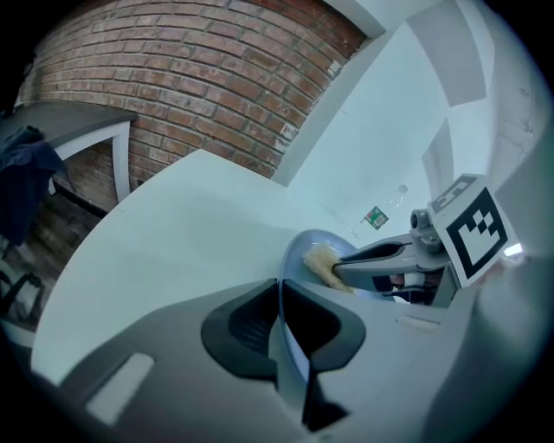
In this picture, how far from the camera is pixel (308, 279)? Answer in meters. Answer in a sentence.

Along the camera's viewing axis, pixel (308, 279) is 0.155 meters out.

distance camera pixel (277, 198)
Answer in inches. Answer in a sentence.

The depth of pixel (277, 198) is 11.6 inches.

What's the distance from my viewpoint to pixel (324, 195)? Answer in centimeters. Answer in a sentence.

The estimated depth of pixel (324, 195) from the camera is 41.2 centimeters.

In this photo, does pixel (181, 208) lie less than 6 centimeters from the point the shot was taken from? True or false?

false

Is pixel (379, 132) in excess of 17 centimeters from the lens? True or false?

true

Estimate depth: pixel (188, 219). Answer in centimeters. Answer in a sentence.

Pixel (188, 219) appears at a camera distance of 13.3 centimeters.

